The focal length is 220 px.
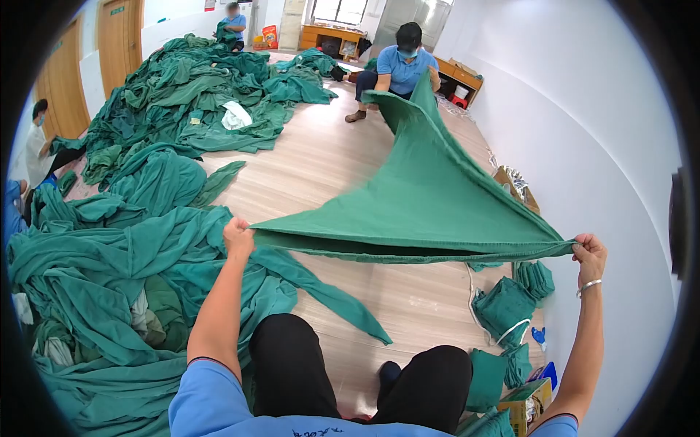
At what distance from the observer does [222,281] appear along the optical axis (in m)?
0.34

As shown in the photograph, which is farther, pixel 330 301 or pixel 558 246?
pixel 330 301

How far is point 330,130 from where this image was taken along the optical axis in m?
1.48

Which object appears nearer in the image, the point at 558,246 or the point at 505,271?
the point at 558,246

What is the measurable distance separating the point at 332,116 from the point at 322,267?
4.091 ft

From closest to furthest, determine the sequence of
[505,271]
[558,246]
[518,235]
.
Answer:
1. [558,246]
2. [518,235]
3. [505,271]

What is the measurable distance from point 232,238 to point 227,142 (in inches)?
39.10

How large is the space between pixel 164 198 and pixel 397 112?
1.22m

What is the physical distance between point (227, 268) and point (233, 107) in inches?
55.36

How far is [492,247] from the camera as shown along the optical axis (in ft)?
1.10

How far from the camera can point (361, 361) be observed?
2.203ft

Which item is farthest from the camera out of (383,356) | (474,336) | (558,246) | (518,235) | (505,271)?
(505,271)

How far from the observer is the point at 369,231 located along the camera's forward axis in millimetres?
481

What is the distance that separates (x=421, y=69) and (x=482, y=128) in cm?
103.3

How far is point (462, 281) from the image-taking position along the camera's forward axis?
91.3 cm

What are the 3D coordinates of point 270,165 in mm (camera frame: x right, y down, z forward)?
(-414, -307, 1118)

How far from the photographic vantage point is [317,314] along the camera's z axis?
0.74m

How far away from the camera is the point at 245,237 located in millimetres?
422

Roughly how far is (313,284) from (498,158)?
1.69m

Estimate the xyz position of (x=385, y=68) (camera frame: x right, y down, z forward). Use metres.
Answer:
(0.240, -0.996, 1.177)

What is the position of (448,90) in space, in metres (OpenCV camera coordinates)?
(1.183, -1.549, 2.090)

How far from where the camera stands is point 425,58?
3.533 ft
